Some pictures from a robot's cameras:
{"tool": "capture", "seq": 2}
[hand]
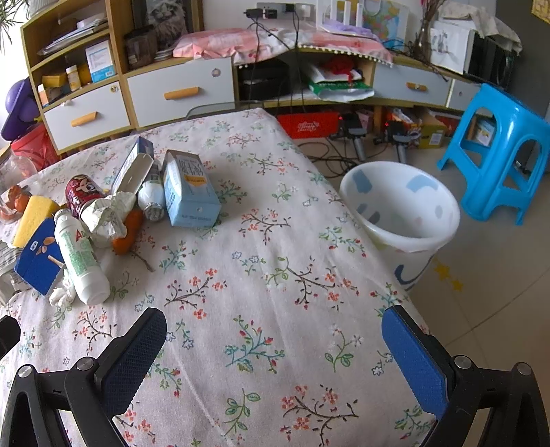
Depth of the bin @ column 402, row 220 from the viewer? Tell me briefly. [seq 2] Its depth is about 0.404 metres.
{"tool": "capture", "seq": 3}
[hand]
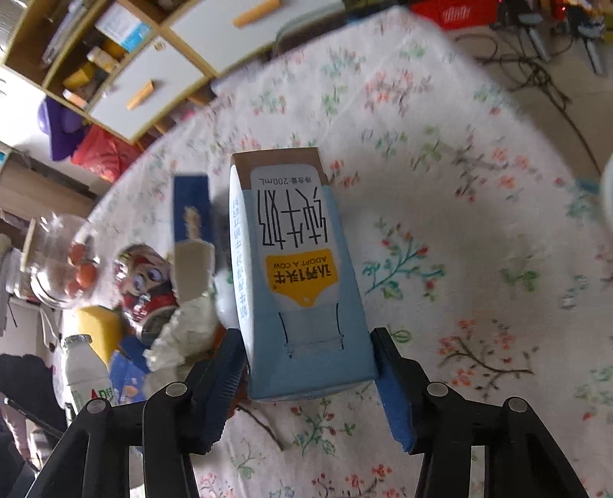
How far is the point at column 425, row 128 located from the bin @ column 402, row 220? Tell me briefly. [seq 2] About 0.845 metres, straight-line.
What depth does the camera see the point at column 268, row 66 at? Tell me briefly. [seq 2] Depth: 0.746 metres.
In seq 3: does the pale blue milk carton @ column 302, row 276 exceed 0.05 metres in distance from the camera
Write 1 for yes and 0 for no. 1
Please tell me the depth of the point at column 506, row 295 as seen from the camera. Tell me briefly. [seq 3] Around 0.118 metres.
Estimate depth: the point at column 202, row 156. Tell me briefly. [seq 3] It's about 0.301 metres away.
